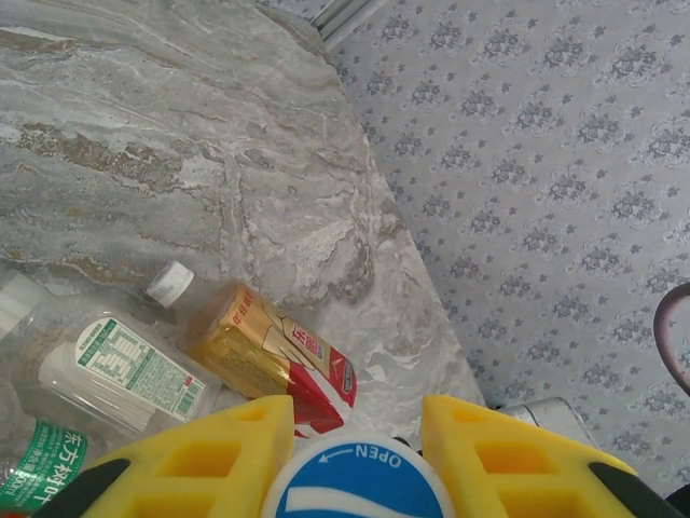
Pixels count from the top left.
Question: Which is closer to the camera if you compare the surface at <136, 467> and the golden tea bottle located at <259, 351>?
Answer: The surface at <136, 467>

Question: How much distance separates the camera from the surface at <45, 432>, in inches?
Answer: 8.2 inches

Question: camera to the surface at <428, 187> distance pls
Give it in inches.
Answer: 28.1 inches

Question: Would the surface at <643, 277> be more than 14 inches from the camera in this shot?
Answer: Yes

Question: How far off is the surface at <346, 188> from whoever took this picture, in inches?
Answer: 23.0 inches

Question: Please report the distance between the lens and the surface at <309, 383>. Give it in inches.
Answer: 12.7 inches

Question: What is the distance between the camera and the surface at <298, 155>, in inches?
Answer: 20.5 inches

